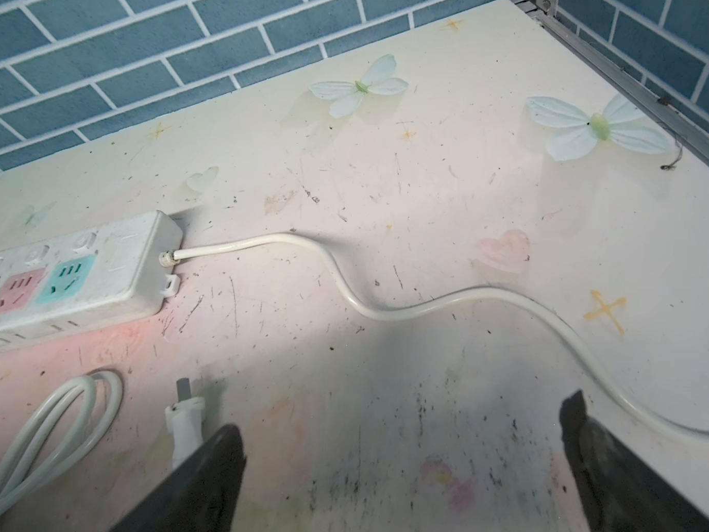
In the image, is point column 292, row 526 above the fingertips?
no
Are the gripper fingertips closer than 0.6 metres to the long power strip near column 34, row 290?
yes
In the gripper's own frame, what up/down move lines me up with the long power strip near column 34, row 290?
0.062 metres down
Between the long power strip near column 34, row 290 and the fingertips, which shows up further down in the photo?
the fingertips
